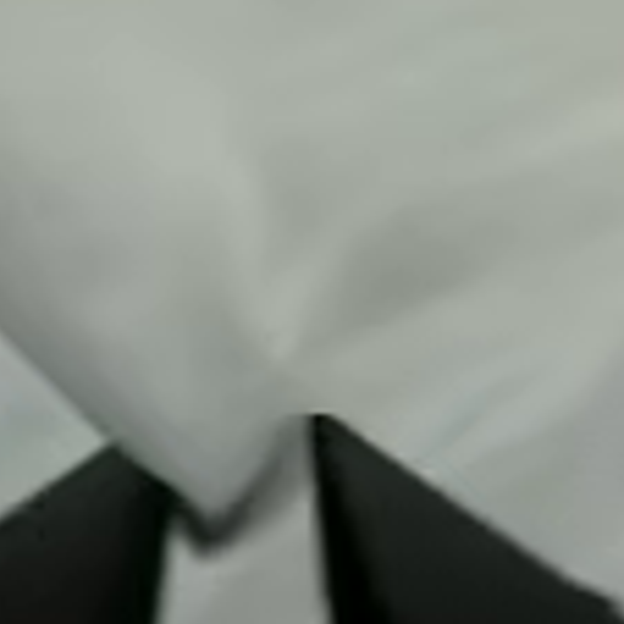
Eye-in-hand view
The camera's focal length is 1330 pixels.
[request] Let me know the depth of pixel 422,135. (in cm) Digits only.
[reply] 21.0
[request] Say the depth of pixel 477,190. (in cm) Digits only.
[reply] 22.2
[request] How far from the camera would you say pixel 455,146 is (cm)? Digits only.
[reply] 21.4
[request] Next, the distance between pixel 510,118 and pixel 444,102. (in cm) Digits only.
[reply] 1.4
